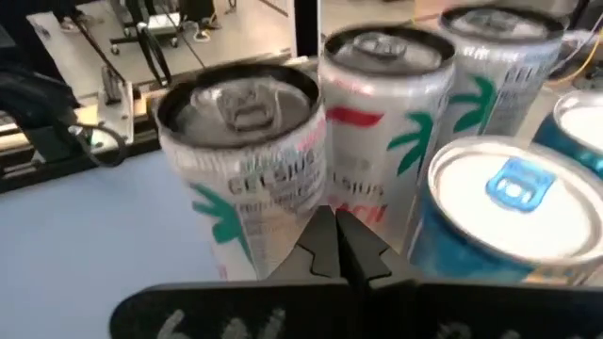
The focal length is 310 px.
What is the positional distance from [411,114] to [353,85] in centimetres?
2.4

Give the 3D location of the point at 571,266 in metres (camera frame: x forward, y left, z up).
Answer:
(0.076, -0.067, -0.024)

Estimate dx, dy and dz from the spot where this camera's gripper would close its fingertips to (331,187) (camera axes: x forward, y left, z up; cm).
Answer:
(4.4, -0.3, 1.0)

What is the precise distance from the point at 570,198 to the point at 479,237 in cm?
3.7

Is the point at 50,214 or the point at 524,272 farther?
the point at 50,214

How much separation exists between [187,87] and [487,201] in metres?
0.105

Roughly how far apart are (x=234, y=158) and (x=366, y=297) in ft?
0.167

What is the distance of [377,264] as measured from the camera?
0.066 metres

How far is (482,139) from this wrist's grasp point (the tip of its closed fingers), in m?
0.063

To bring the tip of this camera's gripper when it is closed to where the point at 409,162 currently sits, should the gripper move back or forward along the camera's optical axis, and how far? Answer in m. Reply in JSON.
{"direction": "forward", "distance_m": 0.021}

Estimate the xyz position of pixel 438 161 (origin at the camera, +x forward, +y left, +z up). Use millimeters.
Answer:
(106, -47, 3)

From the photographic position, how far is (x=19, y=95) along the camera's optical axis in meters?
0.312

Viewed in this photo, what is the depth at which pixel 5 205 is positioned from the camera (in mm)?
344

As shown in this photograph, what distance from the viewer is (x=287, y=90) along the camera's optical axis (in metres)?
0.111

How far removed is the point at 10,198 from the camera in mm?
351

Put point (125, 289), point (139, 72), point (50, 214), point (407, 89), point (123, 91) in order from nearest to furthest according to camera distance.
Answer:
1. point (407, 89)
2. point (125, 289)
3. point (50, 214)
4. point (123, 91)
5. point (139, 72)

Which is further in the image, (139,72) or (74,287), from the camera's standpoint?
(139,72)

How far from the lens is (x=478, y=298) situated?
0.035m

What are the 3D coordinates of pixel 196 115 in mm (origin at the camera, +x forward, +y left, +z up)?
(102, 36, 19)

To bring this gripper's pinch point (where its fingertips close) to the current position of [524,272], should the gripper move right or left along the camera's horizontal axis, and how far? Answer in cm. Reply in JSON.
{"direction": "right", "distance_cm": 4.7}

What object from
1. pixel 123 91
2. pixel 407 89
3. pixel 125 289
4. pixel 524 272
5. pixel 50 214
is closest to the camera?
pixel 524 272

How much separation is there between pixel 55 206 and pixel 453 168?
0.412 metres

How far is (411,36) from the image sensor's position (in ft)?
0.436

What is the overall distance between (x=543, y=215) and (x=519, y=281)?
0.021 meters

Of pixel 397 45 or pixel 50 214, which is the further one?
pixel 50 214

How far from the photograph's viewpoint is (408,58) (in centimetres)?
12.0

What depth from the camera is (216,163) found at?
8.9 centimetres
